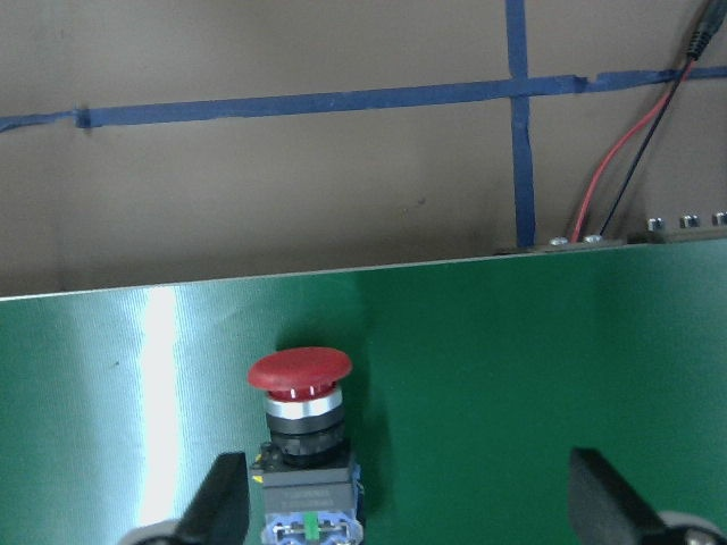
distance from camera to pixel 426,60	28.3 cm
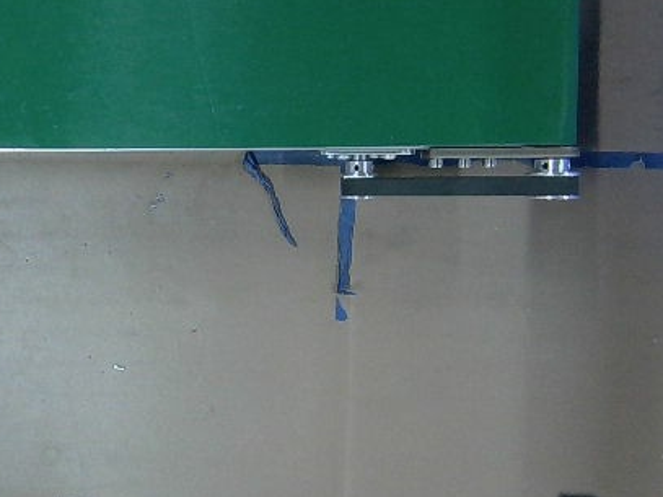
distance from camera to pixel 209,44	38.7 cm
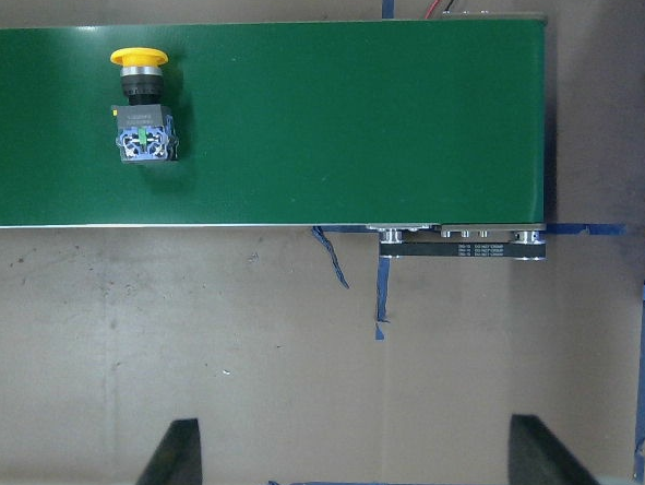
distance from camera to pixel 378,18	44.8 cm
